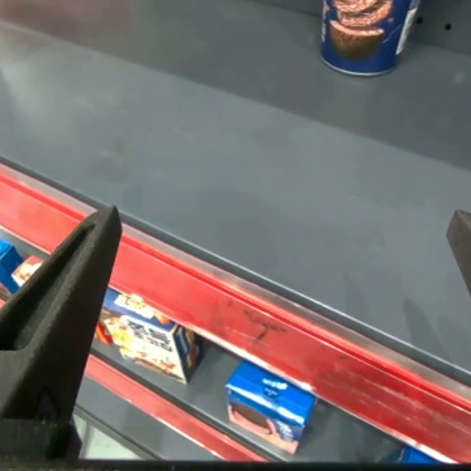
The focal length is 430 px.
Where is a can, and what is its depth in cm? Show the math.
Position in the image: (365, 32)
Edge pixels: (322, 37), (407, 37)
Apparent size = 407 − 322 = 85 px
Actual size ≈ 7.0 cm
Depth = focal length × actual size ÷ apparent size = 430 × 7.0 ÷ 85 = 35.4 cm
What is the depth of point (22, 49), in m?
0.38
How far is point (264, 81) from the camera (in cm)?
36.2
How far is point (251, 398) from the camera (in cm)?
45.0
